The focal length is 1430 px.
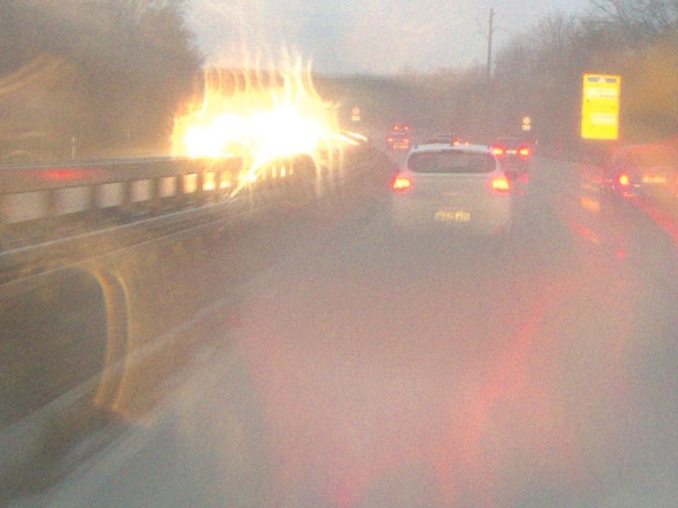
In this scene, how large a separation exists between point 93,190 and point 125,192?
1.20 meters

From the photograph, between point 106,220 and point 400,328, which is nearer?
point 106,220

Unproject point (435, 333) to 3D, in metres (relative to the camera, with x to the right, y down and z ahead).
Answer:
(1.25, 0.98, 18.59)

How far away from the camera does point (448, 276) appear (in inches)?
734

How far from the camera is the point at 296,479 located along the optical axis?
262 inches

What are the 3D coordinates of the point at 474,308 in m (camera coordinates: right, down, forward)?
(1.75, 0.68, 18.57)

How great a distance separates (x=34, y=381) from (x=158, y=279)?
6.11 meters

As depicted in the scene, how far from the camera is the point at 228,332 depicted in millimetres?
11673

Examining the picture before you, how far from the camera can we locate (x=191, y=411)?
8.43 meters

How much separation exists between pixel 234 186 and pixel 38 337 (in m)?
11.3

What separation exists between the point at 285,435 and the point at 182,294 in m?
5.80

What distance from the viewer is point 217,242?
2003 centimetres

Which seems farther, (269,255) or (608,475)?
(269,255)

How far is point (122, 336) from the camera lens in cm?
1102

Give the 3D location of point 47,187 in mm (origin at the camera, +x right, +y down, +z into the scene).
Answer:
(-2163, -485, 11091)

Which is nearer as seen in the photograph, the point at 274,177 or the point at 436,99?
the point at 436,99

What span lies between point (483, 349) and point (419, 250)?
1.47 metres

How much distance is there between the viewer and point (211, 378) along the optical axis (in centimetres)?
954

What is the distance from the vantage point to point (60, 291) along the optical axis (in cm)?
1225

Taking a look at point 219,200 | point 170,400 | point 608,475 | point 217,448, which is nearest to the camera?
point 608,475

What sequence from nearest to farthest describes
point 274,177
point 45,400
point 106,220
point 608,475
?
1. point 608,475
2. point 45,400
3. point 106,220
4. point 274,177

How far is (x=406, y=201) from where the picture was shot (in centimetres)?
1865

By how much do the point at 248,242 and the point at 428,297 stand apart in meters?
2.89
